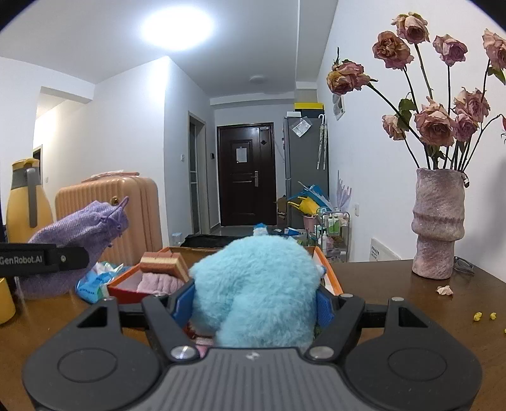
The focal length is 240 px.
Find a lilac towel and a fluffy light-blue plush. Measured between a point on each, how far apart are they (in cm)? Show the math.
Lilac towel: pixel (92, 227), depth ≈ 17.1 cm
Fluffy light-blue plush: pixel (255, 290), depth ≈ 11.5 cm
Difference across the image ≈ 14.5 cm
Depth difference = 17.1 - 11.5 = 5.6 cm
Straight-line distance = sqrt(difference across the image^2 + depth difference^2) = sqrt(14.5^2 + 5.6^2) = 15.5 cm
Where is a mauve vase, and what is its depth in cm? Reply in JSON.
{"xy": [438, 211], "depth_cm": 37.0}
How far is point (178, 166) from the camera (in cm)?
301.7
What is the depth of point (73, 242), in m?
0.15
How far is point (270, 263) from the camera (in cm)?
12.2
